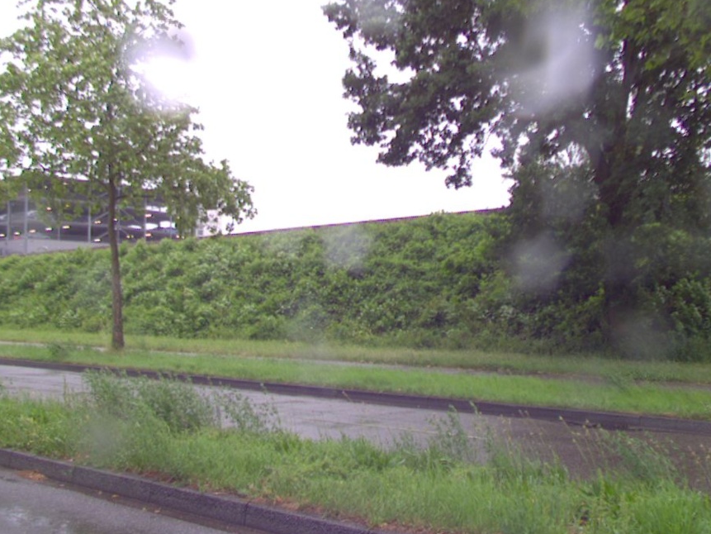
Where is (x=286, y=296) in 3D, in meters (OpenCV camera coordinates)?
(-3.01, 1.26, 36.00)

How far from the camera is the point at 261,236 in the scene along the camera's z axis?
48.7 m

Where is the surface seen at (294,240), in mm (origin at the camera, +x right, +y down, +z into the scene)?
(-3218, -1306, 42681)

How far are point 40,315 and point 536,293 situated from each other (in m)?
31.7

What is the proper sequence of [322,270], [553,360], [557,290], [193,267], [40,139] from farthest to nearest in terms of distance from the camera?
[193,267]
[322,270]
[557,290]
[40,139]
[553,360]

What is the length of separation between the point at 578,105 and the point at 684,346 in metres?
7.58

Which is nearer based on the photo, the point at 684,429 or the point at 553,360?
the point at 684,429

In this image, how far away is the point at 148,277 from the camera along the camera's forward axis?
4473cm

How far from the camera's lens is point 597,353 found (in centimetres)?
2472

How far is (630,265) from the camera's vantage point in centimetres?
2456

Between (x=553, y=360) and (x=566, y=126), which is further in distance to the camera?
(x=553, y=360)

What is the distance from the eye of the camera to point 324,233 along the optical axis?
143 ft

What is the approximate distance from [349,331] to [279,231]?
47.8 feet

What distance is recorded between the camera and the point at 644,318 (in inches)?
974

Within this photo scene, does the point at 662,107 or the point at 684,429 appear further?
the point at 662,107

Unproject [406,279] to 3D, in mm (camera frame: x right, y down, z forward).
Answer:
(2076, 536, 34071)

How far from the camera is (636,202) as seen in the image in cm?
2383

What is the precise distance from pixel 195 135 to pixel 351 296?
14.6m

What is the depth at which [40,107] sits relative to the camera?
2390cm

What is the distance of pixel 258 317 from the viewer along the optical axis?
3688 cm

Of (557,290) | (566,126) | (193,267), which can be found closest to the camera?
(566,126)

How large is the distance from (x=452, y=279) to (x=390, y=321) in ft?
10.1

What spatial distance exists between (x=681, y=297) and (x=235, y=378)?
15417 millimetres
